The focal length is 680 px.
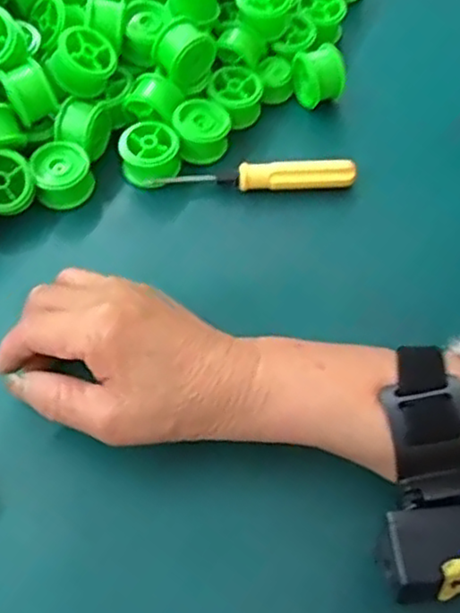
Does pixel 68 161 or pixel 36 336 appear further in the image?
pixel 68 161

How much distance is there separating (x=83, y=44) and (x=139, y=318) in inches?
7.36

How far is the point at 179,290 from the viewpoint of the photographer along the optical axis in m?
0.395

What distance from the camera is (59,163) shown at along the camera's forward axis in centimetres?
39.1

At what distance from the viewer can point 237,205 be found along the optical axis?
406 mm

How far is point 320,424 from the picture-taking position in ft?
0.971

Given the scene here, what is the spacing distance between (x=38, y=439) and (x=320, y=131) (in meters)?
0.260

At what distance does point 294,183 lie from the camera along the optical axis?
40.1 cm

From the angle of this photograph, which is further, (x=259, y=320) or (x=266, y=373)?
(x=259, y=320)

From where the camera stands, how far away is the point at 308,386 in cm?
29.5

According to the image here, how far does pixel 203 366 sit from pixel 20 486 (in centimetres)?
11.9

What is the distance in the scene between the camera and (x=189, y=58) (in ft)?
1.320

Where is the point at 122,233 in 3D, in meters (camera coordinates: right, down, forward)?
(-0.062, -0.042, 0.392)

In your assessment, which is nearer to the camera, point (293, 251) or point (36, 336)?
point (36, 336)

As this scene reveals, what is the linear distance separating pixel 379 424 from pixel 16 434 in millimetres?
182

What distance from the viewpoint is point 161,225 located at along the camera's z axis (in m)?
0.397

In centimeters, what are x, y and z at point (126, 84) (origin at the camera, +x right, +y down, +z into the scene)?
(-6.3, -13.5, 42.0)

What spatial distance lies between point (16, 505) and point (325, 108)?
0.306m

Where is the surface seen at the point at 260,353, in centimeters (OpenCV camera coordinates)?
(1.4, 2.1, 30.8)

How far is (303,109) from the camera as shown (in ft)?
1.453

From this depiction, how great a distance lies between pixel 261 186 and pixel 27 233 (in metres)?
0.138
